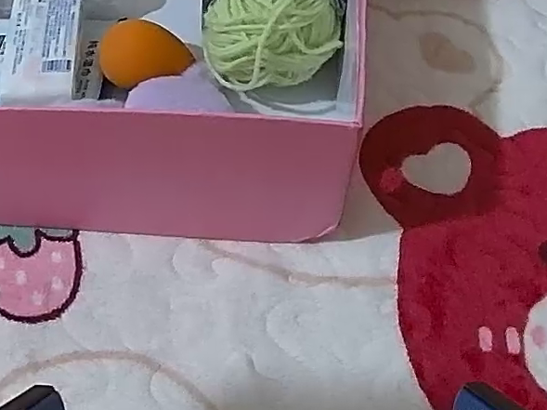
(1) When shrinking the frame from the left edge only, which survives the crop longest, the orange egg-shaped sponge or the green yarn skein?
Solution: The green yarn skein.
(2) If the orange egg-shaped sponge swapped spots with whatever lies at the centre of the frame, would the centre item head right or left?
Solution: Left.
